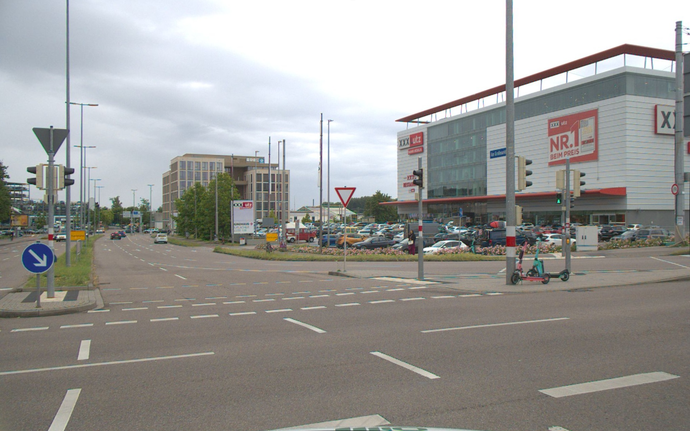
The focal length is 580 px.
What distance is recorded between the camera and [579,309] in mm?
10322

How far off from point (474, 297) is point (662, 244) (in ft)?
88.1

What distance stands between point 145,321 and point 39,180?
599 centimetres

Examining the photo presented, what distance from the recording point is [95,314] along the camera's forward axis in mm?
11882

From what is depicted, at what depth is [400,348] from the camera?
24.0 ft

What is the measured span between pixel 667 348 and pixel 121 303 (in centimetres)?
1125

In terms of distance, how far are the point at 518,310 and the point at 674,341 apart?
125 inches

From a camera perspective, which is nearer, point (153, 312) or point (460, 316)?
point (460, 316)

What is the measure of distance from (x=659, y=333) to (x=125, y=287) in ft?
51.1

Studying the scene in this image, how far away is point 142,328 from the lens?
988 cm

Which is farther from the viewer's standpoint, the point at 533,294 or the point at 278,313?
the point at 533,294

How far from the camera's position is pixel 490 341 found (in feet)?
25.0

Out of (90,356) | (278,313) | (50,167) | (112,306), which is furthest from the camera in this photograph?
(50,167)

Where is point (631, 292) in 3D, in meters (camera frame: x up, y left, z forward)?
(-1.64, -5.99, 12.36)

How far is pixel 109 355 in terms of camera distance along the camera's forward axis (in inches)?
303

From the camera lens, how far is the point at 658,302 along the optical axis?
10744 millimetres

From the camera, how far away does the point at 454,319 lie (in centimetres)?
952

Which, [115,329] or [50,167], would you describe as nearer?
[115,329]

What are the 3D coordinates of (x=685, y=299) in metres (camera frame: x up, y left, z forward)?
(-1.58, -6.32, 10.96)

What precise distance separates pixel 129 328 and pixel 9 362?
2.48 meters

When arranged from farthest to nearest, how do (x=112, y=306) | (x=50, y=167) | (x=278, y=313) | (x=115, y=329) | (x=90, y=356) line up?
1. (x=50, y=167)
2. (x=112, y=306)
3. (x=278, y=313)
4. (x=115, y=329)
5. (x=90, y=356)

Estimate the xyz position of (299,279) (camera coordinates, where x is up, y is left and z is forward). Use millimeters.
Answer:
(-2199, 1734, 19698)

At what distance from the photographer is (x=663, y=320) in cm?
875
